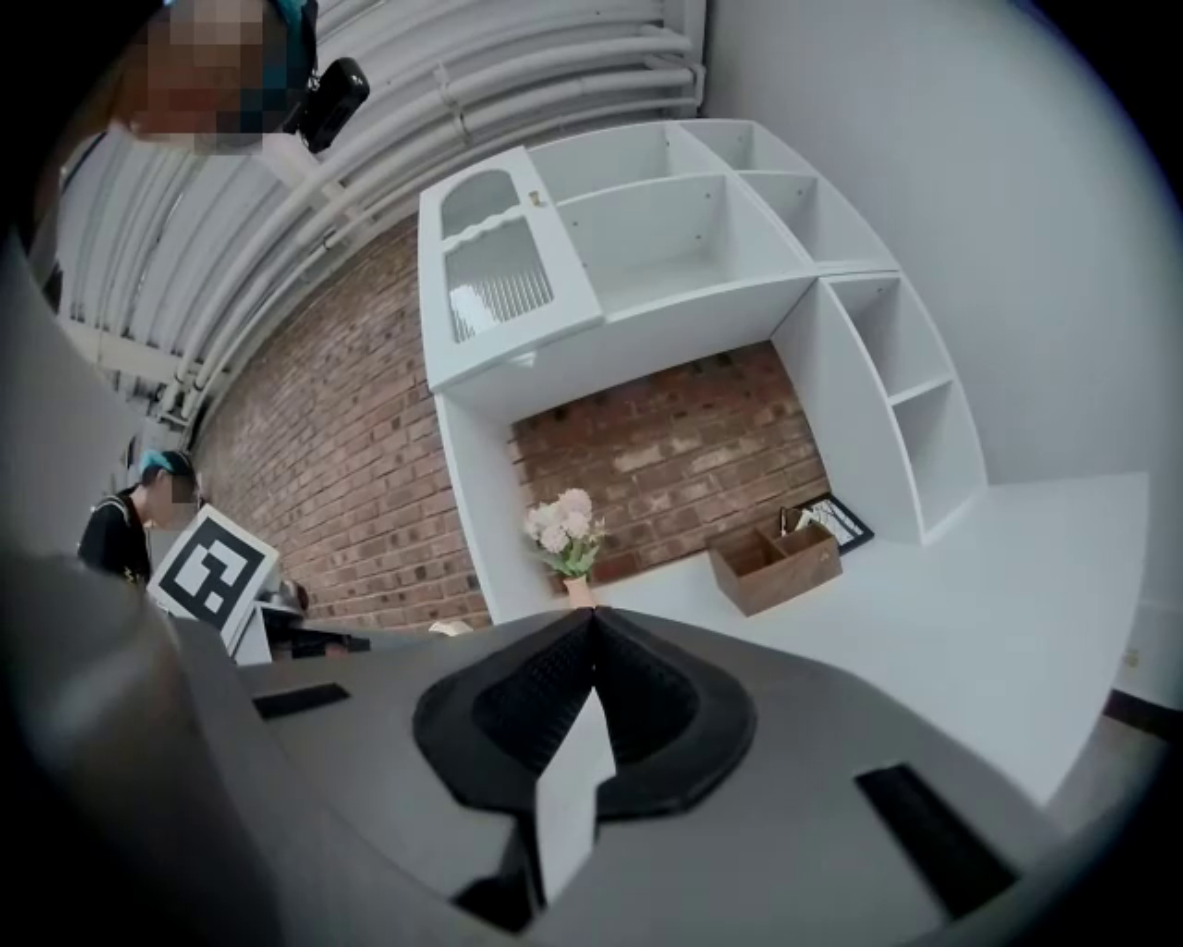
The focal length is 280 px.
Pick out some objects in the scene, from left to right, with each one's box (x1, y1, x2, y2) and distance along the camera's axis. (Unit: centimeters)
1. pink flower bouquet: [525, 488, 604, 579]; 43.0 cm
2. pink vase: [564, 577, 597, 609]; 51.6 cm
3. wooden organizer box: [706, 523, 841, 616]; 39.3 cm

